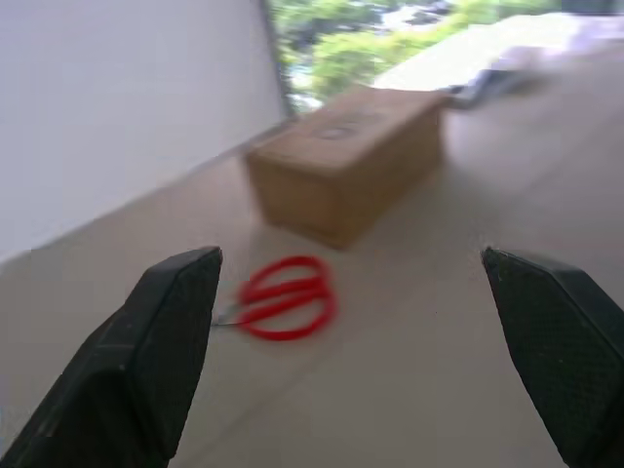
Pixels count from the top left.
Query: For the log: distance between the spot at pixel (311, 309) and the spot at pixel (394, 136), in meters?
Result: About 0.194 m apart.
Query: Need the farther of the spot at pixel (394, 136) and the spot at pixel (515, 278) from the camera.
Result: The spot at pixel (394, 136).
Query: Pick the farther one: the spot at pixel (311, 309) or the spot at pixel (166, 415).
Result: The spot at pixel (311, 309) is further away.
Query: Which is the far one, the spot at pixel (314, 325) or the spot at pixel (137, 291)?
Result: That's the spot at pixel (314, 325).
